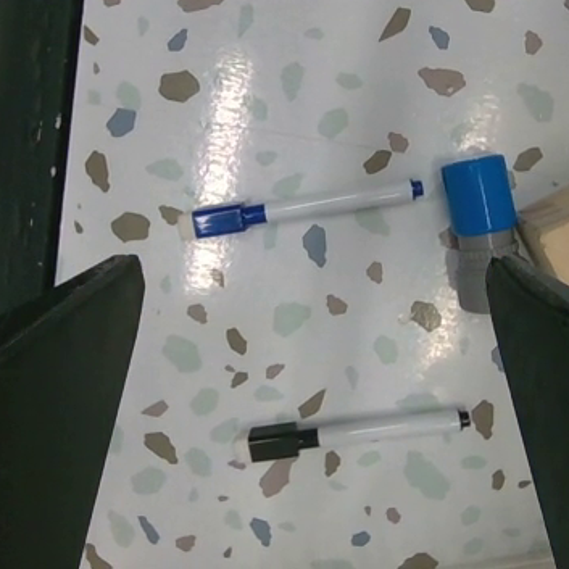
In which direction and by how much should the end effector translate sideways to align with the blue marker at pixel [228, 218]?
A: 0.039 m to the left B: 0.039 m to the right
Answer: A: 0.039 m to the left
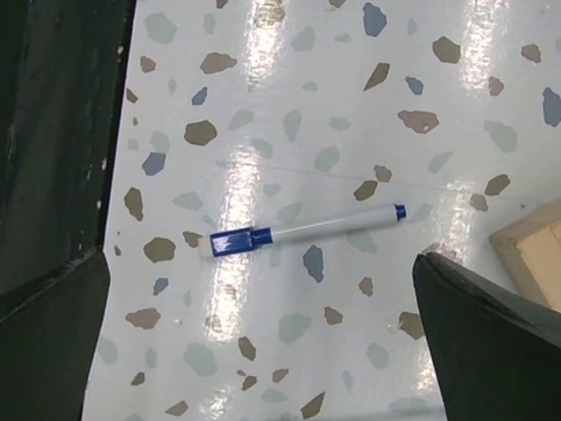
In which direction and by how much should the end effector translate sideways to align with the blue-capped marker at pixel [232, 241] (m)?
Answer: 0.015 m to the left
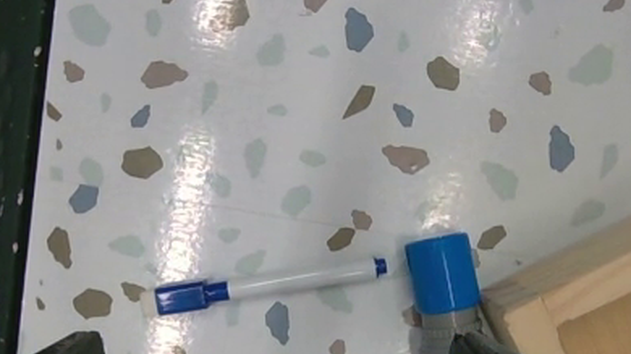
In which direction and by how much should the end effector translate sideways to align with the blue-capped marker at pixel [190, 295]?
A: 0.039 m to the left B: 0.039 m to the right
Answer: A: 0.039 m to the left
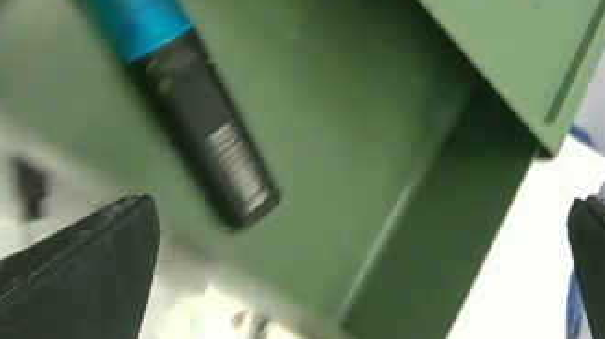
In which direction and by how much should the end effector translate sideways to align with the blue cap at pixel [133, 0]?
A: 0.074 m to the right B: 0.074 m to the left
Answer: B: 0.074 m to the left
